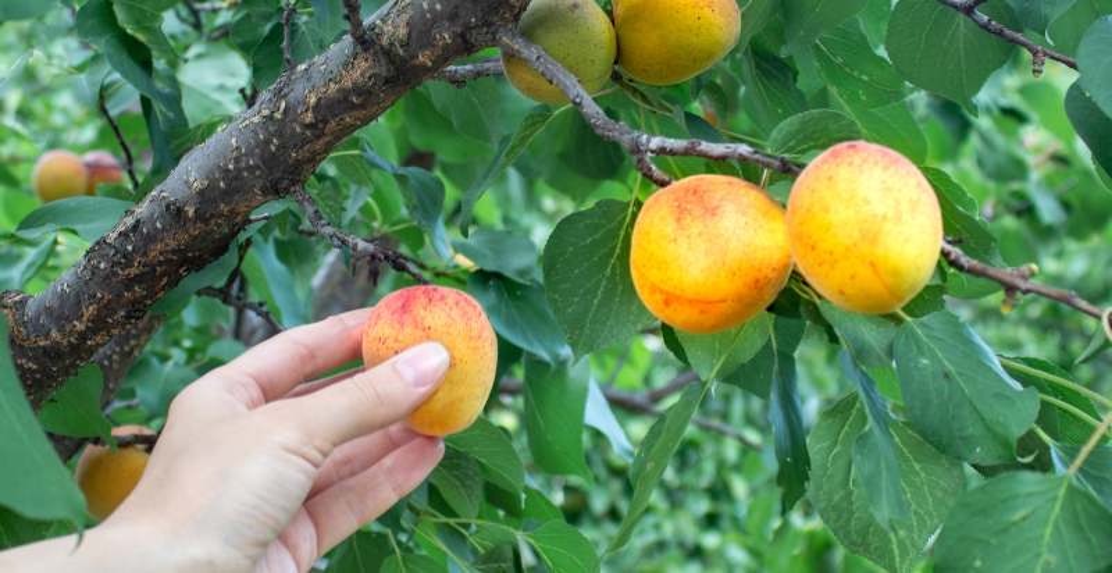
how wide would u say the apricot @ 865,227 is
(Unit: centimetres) ~5.1 centimetres
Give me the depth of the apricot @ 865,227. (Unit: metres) ~0.532 metres
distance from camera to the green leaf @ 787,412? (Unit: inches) ~28.3 inches
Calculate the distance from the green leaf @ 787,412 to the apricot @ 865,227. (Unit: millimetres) ~199 millimetres
